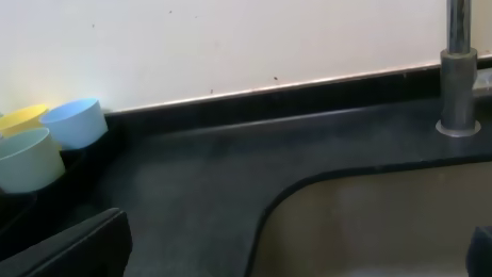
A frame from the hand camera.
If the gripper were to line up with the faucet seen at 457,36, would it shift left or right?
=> That's right.
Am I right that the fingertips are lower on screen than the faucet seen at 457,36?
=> Yes.
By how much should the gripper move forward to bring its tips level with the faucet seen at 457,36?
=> 11.6 in or so.
